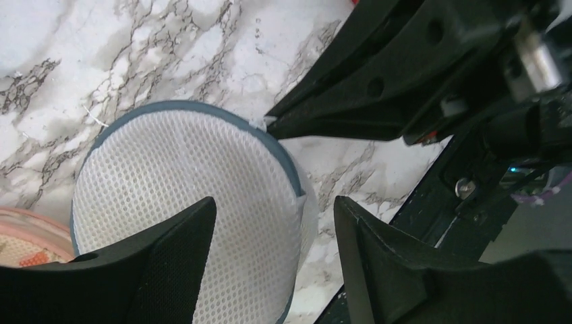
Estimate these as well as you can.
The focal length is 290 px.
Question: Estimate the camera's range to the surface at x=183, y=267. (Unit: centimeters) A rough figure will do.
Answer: Approx. 10 centimeters.

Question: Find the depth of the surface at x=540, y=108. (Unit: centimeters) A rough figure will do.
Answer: Approx. 30 centimeters.

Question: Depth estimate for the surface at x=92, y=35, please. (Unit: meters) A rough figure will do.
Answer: Approx. 0.29 meters.

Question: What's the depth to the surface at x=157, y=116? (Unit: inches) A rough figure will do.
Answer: Approx. 7 inches.

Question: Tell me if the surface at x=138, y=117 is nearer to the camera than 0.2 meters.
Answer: Yes.

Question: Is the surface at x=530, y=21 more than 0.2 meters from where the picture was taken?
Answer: No.

